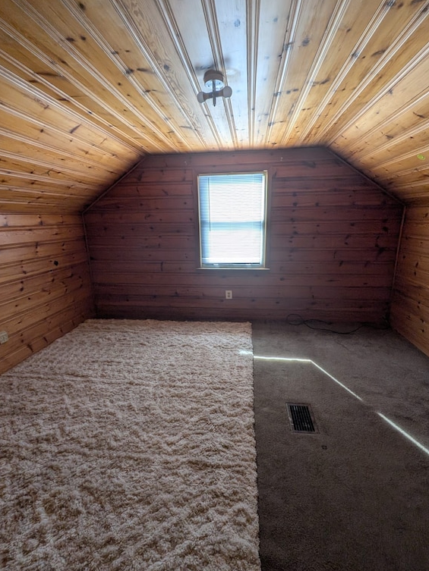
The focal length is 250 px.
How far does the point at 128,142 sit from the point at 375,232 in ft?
9.43

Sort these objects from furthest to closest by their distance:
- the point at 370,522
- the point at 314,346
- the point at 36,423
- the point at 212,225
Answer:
the point at 212,225 > the point at 314,346 > the point at 36,423 > the point at 370,522

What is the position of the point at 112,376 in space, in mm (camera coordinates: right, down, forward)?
(-892, 804, 2210)

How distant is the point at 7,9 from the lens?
964 millimetres

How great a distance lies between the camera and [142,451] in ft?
4.81

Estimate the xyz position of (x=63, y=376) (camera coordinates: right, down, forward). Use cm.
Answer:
(-132, 80, 221)

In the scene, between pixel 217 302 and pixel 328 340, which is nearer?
pixel 328 340

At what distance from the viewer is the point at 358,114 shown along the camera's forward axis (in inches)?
73.0

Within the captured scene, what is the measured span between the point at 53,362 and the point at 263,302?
2.44 metres

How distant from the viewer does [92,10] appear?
100 cm

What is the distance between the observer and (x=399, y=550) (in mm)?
995

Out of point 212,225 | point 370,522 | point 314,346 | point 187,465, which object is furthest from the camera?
point 212,225

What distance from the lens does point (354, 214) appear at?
298 cm

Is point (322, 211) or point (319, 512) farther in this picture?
point (322, 211)

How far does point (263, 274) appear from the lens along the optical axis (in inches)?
129

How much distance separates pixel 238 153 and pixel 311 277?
5.71 ft

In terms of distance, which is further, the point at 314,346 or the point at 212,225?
the point at 212,225

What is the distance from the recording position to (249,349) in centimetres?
261

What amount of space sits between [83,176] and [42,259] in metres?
1.01

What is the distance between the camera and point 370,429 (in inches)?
62.9

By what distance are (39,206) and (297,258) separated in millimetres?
2938

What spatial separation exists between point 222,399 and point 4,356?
80.5 inches

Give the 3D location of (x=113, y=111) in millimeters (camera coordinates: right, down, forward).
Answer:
(-702, -1208, 1802)
